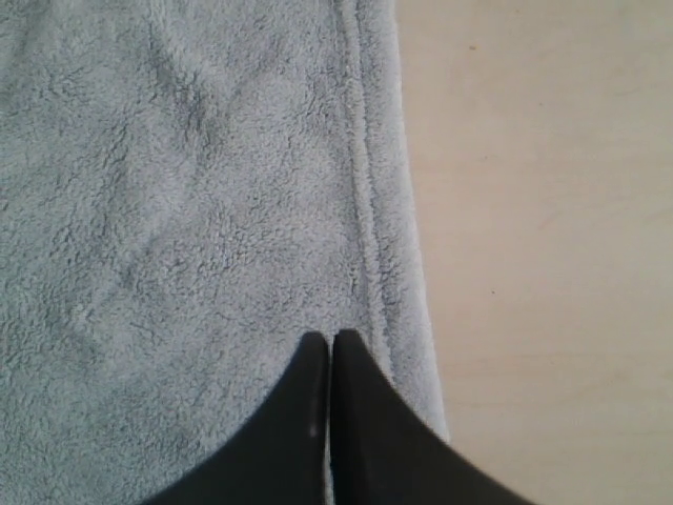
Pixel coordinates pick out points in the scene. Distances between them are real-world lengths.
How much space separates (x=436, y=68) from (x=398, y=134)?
3.5 centimetres

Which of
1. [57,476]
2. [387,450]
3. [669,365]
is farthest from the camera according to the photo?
[669,365]

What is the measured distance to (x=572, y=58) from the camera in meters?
0.225

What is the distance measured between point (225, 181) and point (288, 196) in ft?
0.080

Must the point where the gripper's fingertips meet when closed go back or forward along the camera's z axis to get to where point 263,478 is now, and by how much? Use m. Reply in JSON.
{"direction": "back", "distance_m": 0.057}

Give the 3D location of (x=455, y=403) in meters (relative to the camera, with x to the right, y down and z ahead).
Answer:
(0.045, 0.065, 0.194)

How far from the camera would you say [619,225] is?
21.3 centimetres

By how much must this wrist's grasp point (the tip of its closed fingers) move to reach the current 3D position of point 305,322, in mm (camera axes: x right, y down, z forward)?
(-10, 3, 73)

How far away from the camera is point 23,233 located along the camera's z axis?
0.611ft

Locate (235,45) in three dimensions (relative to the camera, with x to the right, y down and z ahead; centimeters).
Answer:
(-3.9, -7.3, 20.5)

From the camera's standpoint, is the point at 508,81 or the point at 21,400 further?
the point at 508,81

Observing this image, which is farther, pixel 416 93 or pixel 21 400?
pixel 416 93

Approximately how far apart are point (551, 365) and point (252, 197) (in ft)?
0.432

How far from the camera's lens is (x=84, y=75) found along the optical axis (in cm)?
19.7

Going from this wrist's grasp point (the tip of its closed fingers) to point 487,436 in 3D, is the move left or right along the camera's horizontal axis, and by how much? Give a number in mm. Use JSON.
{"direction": "right", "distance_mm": 57}

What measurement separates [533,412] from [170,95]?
0.183 metres

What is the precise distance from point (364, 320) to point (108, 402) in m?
0.095

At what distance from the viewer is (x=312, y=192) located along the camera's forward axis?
7.91 inches

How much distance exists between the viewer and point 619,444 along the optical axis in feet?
0.653

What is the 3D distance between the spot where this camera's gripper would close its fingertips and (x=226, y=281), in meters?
0.083

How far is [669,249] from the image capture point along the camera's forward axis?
214 millimetres

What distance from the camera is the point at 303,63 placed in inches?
8.17

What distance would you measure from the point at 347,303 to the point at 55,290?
10.5cm

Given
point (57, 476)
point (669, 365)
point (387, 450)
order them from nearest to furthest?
point (387, 450), point (57, 476), point (669, 365)

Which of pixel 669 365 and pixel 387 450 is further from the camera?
pixel 669 365

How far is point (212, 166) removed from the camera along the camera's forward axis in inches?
7.76

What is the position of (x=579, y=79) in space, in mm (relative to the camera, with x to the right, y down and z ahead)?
(104, -64, 223)
